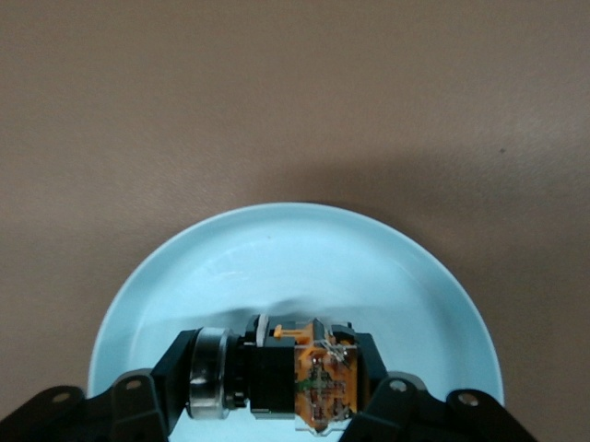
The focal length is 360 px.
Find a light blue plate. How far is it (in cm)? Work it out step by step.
Position in the image: (283, 258)
Edges: (115, 297), (473, 304)
Apparent size = sqrt((473 - 115)^2 + (304 - 297)^2) = 358 px
Physical size: about 15.5 cm
Distance from the camera = focal length * physical size / apparent size = 360 * 15.5 / 358 = 15.6 cm
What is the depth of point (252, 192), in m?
0.168
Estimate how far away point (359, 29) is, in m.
0.160
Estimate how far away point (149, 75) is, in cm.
16.5
